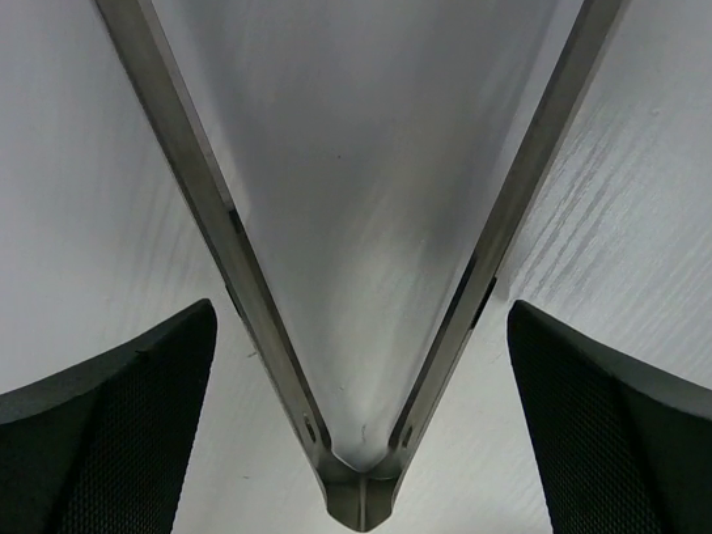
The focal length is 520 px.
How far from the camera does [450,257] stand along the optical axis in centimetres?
14.8

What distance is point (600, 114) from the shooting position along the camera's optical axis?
0.124 metres

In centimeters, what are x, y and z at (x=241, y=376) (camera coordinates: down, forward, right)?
(3.7, 17.9, -3.9)

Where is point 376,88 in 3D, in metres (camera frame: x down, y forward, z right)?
(-0.044, 0.125, 0.005)

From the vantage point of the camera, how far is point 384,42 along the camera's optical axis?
4.71 inches

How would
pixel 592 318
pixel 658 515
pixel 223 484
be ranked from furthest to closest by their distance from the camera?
1. pixel 223 484
2. pixel 592 318
3. pixel 658 515

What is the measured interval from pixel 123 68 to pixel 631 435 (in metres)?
0.136

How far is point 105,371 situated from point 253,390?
91mm

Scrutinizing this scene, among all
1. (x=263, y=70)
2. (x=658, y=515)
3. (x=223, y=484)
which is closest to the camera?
(x=658, y=515)

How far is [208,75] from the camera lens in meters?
0.127

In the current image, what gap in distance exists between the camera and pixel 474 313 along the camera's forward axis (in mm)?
158

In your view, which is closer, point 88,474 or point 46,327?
point 88,474

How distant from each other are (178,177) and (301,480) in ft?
0.427

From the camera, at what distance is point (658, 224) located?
13.8 cm

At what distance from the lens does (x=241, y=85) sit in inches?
5.02

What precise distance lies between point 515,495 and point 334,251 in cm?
12.8

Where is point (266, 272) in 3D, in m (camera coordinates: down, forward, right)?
(0.002, 0.156, -0.027)

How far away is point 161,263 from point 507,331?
0.353 feet

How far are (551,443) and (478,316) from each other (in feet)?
0.162

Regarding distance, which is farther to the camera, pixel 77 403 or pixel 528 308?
pixel 528 308

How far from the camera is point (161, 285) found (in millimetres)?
162

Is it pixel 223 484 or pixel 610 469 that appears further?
pixel 223 484

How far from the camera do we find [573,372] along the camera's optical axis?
103 mm
